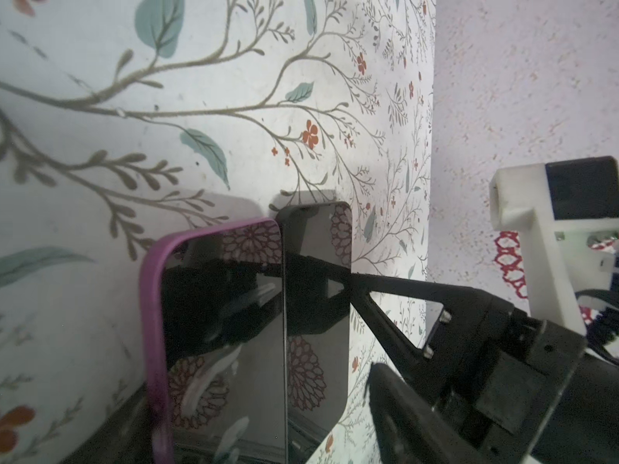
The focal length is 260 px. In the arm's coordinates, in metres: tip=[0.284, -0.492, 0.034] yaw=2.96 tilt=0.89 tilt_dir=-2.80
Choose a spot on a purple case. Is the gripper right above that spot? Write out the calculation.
Purple case: pixel (215, 321)
Spot straight below the gripper: (238, 358)
Gap right in the picture: about -0.013 m
Gap up in the picture: about 0.019 m
Picture right, in the arm's axes = (cos(yaw), sin(yaw)) = (cos(2.96), sin(2.96)) = (-0.984, 0.181)
Picture up, in the arm's axes = (-sin(yaw), cos(yaw)) = (-0.181, -0.984)
Move = gap right * picture right + gap up * picture up = -0.013 * (-0.984, 0.181) + 0.019 * (-0.181, -0.984) = (0.009, -0.021) m
Goal = tip + move = (0.284, -0.492) + (0.009, -0.021) = (0.293, -0.513) m
Distance to move = sqrt(0.009^2 + (-0.021)^2) = 0.023 m
Lined up (within 0.02 m)? 0.023 >= 0.02, so no
